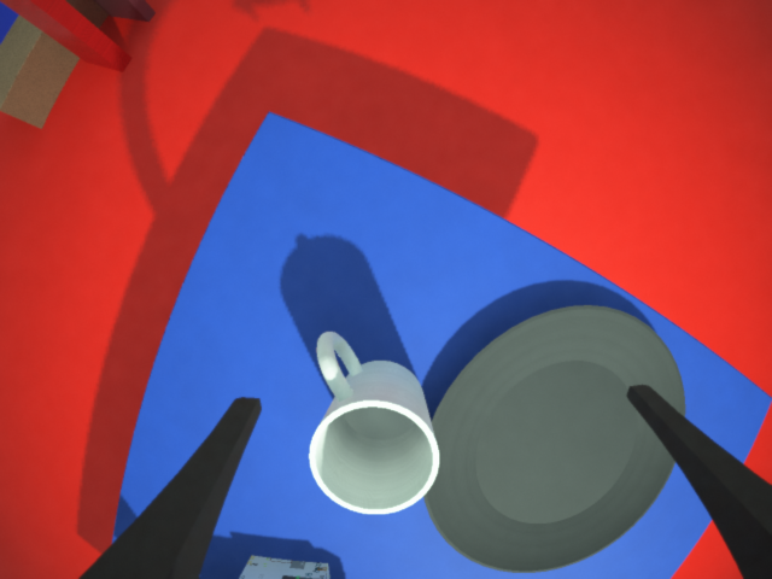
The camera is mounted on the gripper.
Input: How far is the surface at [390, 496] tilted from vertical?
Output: 0°
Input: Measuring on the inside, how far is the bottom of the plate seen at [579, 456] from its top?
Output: 2.0cm
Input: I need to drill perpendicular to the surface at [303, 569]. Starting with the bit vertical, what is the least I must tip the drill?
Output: 90°
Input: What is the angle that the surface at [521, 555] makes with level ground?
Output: 25°
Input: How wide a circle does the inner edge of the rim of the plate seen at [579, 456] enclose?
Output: 24.7cm
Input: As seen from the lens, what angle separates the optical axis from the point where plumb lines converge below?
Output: 1°
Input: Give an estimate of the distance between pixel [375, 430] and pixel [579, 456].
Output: 18.4cm
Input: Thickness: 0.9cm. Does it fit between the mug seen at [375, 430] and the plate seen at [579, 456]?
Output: no
